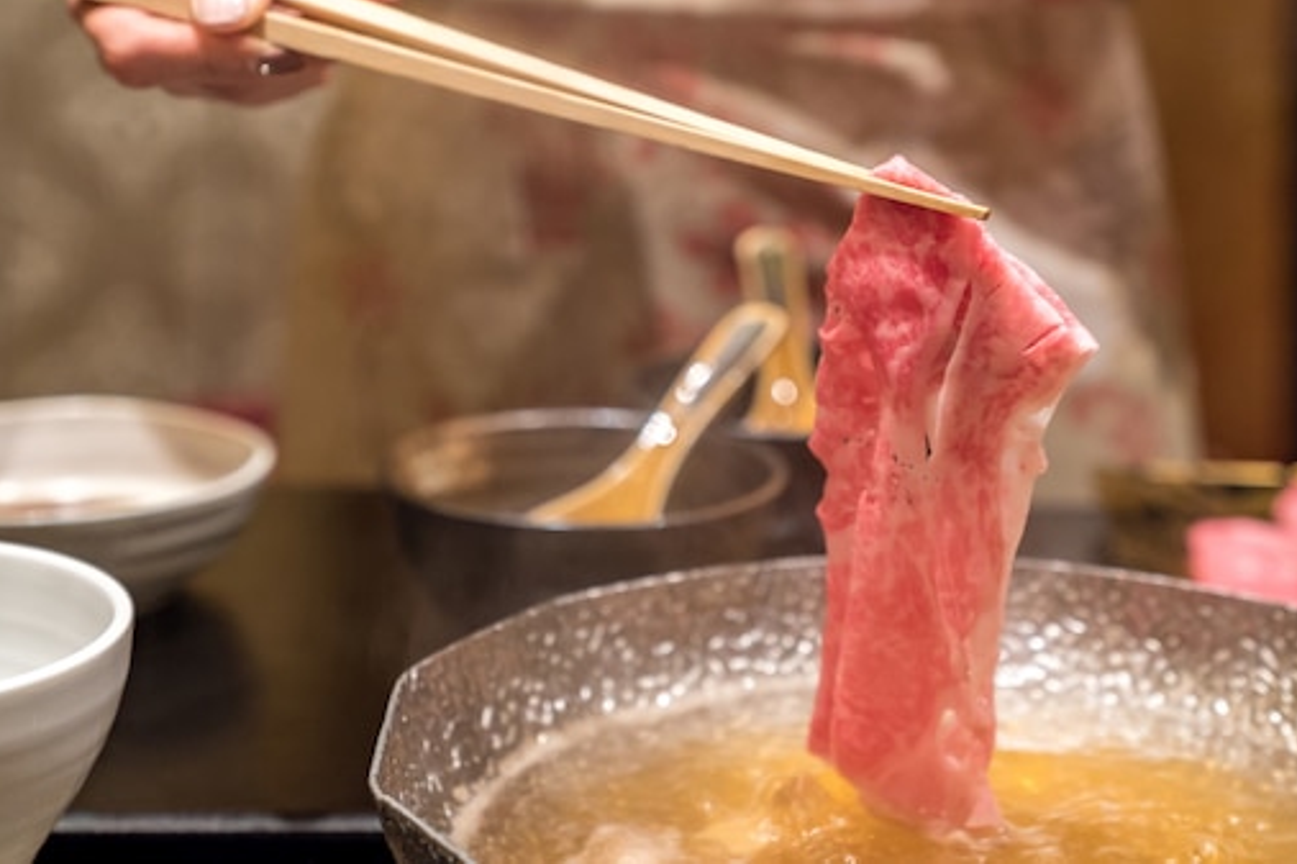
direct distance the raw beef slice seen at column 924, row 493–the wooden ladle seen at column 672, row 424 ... 267 mm.
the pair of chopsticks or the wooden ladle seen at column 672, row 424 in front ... The pair of chopsticks.
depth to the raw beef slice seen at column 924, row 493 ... 590 mm.
